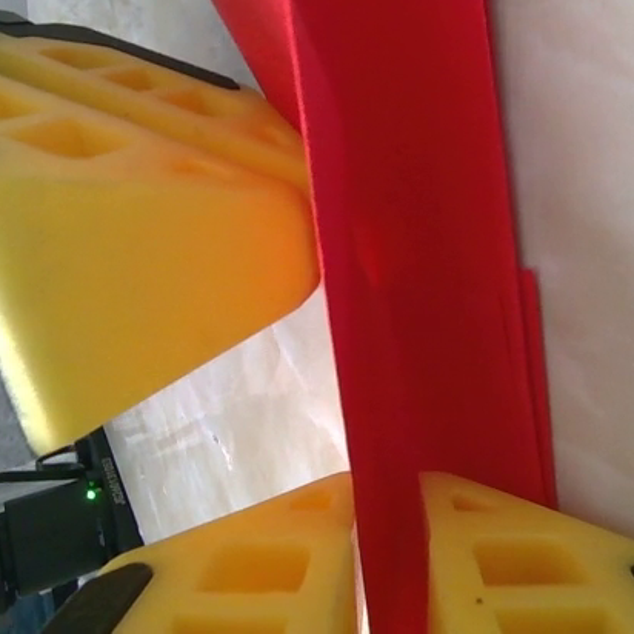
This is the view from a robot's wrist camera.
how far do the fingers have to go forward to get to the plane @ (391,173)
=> 0.6 centimeters
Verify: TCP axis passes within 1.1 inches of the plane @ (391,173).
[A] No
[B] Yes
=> A
